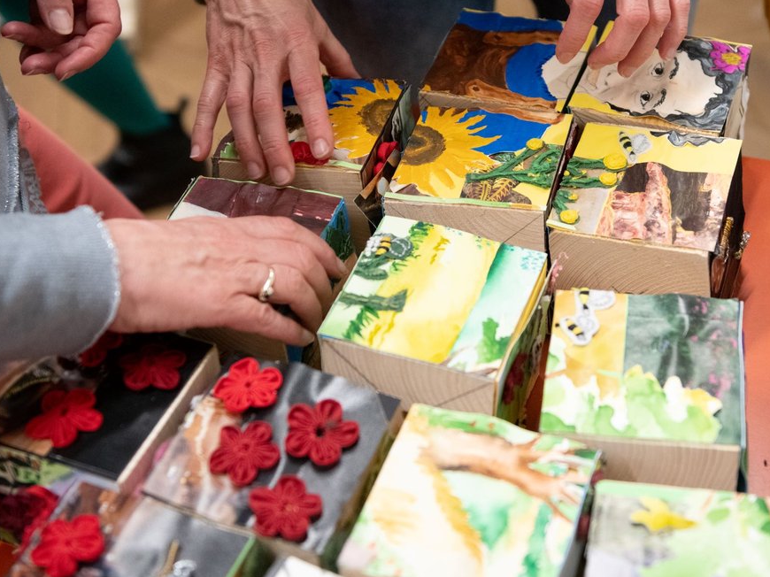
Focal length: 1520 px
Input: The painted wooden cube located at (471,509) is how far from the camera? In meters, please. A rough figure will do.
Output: 0.68 m
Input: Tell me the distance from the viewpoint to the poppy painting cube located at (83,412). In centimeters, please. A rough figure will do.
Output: 72 cm
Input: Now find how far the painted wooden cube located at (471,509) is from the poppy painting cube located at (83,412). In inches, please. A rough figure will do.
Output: 7 in
